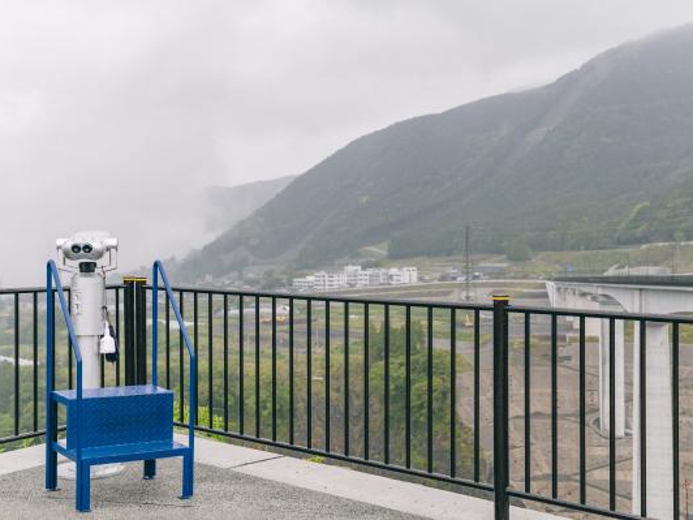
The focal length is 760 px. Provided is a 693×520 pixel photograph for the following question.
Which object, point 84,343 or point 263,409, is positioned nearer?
point 84,343

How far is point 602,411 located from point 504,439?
4830cm

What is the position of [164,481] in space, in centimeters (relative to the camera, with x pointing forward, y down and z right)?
(460, 135, -110)

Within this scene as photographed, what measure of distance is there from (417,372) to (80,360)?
198ft

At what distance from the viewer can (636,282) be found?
4275 centimetres

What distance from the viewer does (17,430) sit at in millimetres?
5332

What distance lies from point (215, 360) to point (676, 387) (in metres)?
45.0

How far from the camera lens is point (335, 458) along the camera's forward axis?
464 cm

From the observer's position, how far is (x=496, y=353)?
13.1 ft

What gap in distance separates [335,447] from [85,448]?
52980 millimetres

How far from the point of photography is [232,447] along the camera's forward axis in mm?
5544

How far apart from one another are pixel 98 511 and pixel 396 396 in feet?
197

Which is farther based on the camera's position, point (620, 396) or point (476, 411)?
point (620, 396)

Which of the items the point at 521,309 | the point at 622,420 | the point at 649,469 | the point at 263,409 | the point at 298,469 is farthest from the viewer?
the point at 263,409

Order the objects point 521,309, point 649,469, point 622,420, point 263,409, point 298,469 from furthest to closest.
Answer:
point 263,409
point 622,420
point 649,469
point 298,469
point 521,309

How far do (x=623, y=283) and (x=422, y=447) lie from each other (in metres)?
24.7

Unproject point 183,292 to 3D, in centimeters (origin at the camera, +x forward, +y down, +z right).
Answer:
(558, 24, -120)

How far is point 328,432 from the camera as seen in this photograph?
4.73 metres

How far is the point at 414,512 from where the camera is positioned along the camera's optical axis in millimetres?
4180

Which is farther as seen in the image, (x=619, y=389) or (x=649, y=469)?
(x=619, y=389)

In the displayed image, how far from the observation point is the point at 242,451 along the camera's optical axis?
546 cm

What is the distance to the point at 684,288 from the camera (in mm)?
37412

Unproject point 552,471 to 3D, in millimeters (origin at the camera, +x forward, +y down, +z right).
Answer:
(3970, 1096, 1072)
